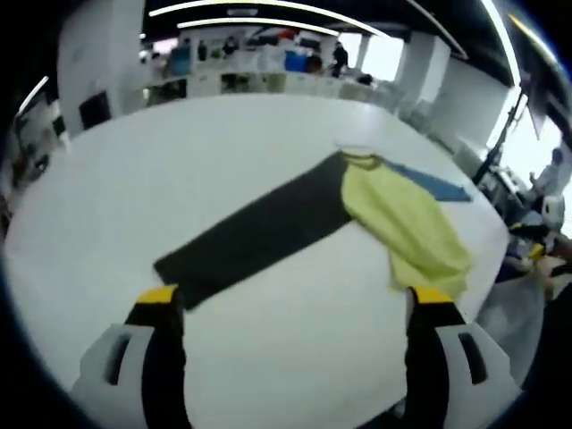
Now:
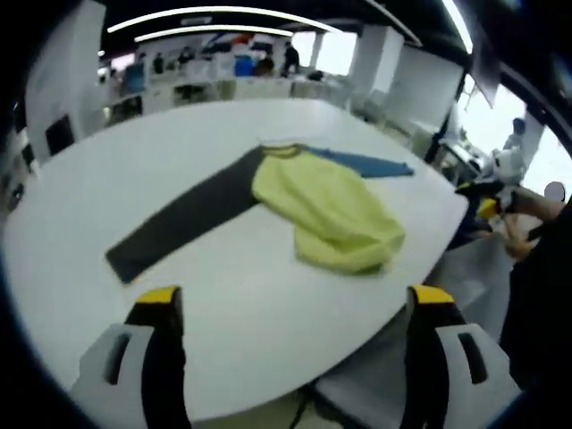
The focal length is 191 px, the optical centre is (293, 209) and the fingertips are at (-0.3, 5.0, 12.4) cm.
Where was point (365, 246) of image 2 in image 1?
[450, 275]
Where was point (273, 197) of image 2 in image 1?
[366, 214]
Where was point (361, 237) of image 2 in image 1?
[448, 266]
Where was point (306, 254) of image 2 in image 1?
[402, 282]
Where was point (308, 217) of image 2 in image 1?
[401, 241]
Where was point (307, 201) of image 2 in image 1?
[399, 223]
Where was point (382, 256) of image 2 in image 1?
[461, 287]
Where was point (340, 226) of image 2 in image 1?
[431, 253]
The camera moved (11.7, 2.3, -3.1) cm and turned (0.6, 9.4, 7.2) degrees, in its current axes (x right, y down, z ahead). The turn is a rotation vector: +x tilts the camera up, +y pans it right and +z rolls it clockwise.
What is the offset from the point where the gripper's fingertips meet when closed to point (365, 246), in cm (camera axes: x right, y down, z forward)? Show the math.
In image 1: (450, 275)
Lens distortion: too large to triangulate
Depth by eye ≈ 30.2 cm
Right of the camera ≈ 12.2 cm
Down from the camera ≈ 6.2 cm
Offset = (right, down, depth) - fingertips = (12.2, 6.2, 30.2) - (-0.3, 5.0, 12.4) = (12.5, 1.2, 17.8) cm
Would the fingertips close on that exact spot? no
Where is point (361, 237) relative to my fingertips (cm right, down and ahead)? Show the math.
In image 1: (448, 266)
Lens distortion: too large to triangulate
Depth by eye ≈ 30.6 cm
Right of the camera ≈ 11.5 cm
Down from the camera ≈ 4.7 cm
Offset = (right, down, depth) - fingertips = (11.5, 4.7, 30.6) - (-0.3, 5.0, 12.4) = (11.8, -0.3, 18.2) cm
Would the fingertips close on that exact spot? no
